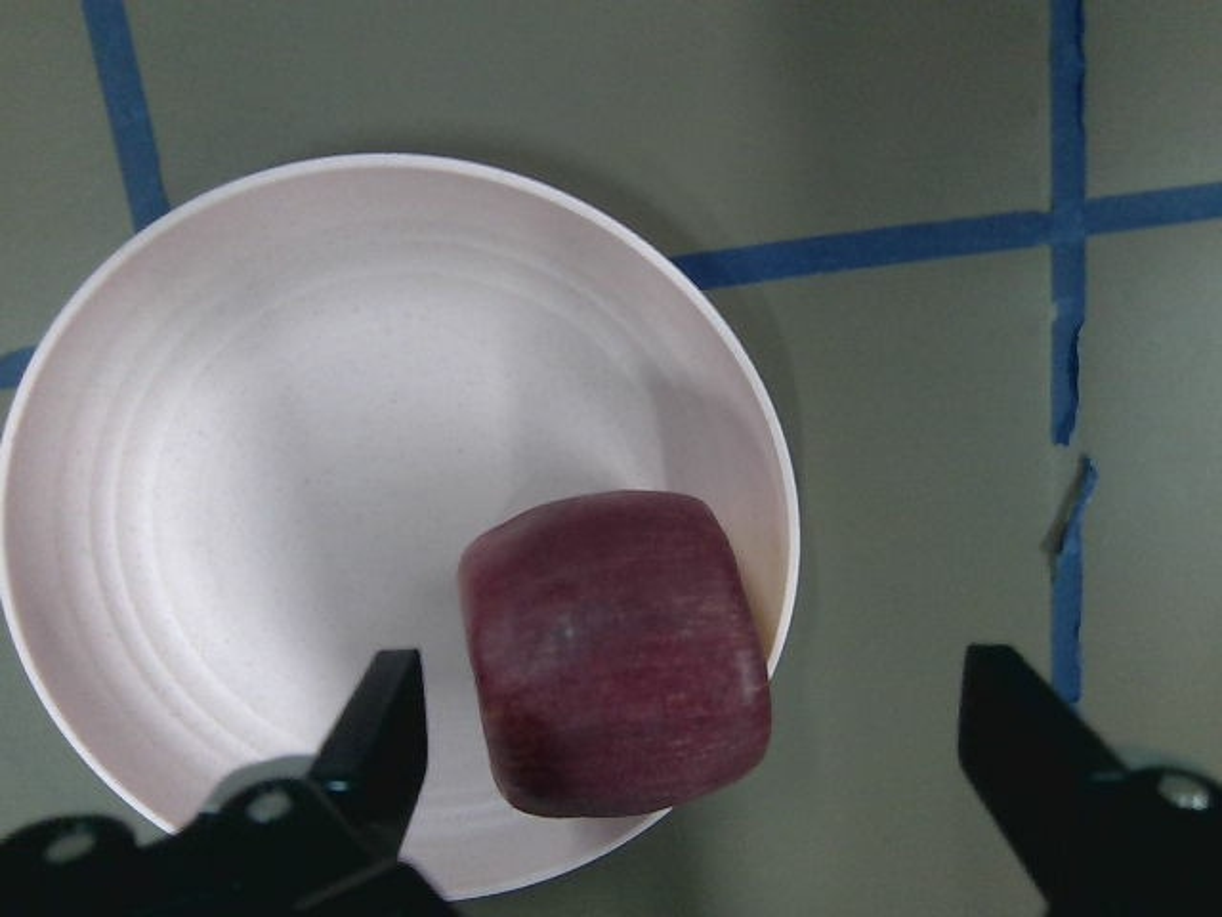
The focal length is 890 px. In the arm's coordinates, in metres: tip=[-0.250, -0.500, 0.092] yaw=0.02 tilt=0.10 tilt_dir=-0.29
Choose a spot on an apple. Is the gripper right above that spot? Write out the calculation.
Apple: at (615, 648)
Where the gripper would land: (674, 617)
Gap right in the image: about -0.012 m
Gap up in the image: about -0.006 m
Image right, in the arm's axes = (cos(yaw), sin(yaw)) = (cos(0.02), sin(0.02)) = (1.000, 0.020)
Image up, in the arm's axes = (-sin(yaw), cos(yaw)) = (-0.020, 1.000)
Move = gap right * image right + gap up * image up = -0.012 * (1.000, 0.020) + (-0.006) * (-0.020, 1.000) = (-0.012, -0.006) m
New position = tip + move = (-0.250, -0.500) + (-0.012, -0.006) = (-0.262, -0.506) m
Length of the move = sqrt((-0.012)^2 + (-0.006)^2) = 0.013 m
Lined up (within 0.02 m)? 0.013 < 0.02, so yes
